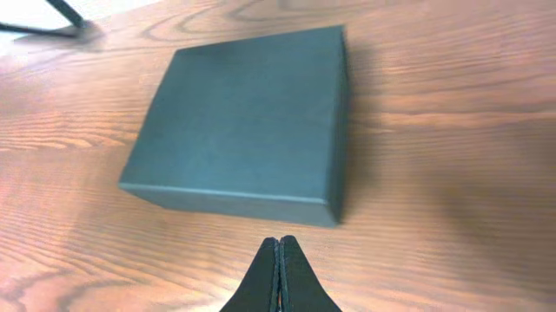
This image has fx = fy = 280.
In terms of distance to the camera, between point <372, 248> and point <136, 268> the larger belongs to point <136, 268>.
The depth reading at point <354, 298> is nine inches.
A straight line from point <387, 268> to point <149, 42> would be twenty-one inches long.
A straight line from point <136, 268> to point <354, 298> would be ten inches long.
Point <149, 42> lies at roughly twenty-one inches from the camera.
